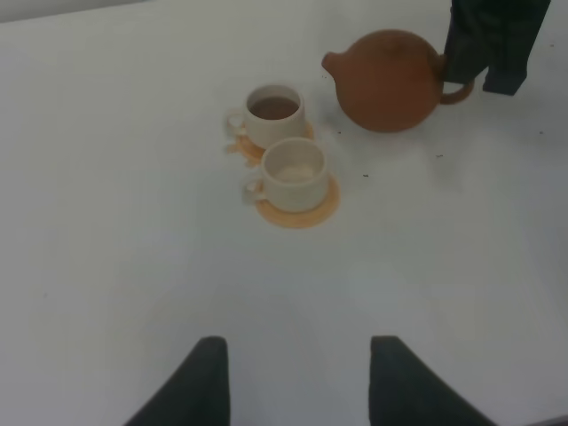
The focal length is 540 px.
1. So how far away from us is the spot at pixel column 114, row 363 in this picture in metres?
approximately 0.311 m
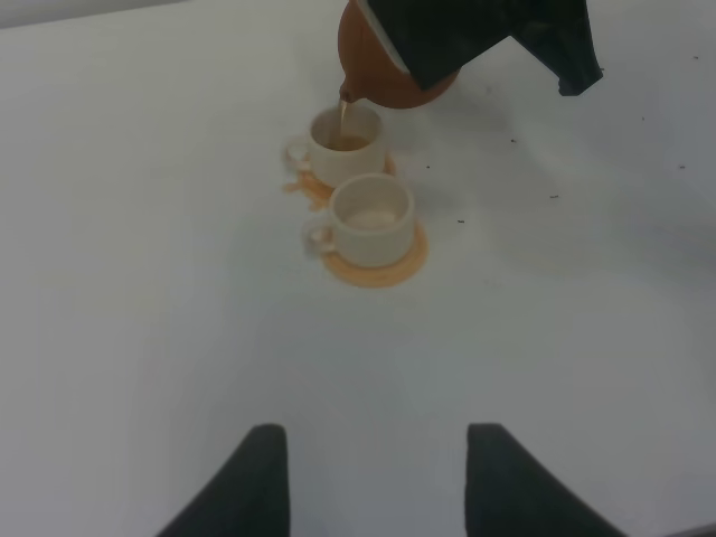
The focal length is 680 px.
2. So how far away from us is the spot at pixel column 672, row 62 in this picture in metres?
approximately 0.473 m
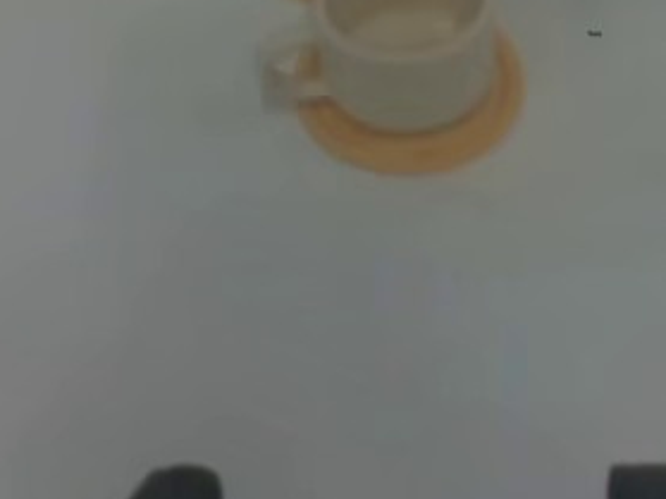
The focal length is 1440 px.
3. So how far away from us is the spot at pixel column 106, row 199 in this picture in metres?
approximately 0.368 m
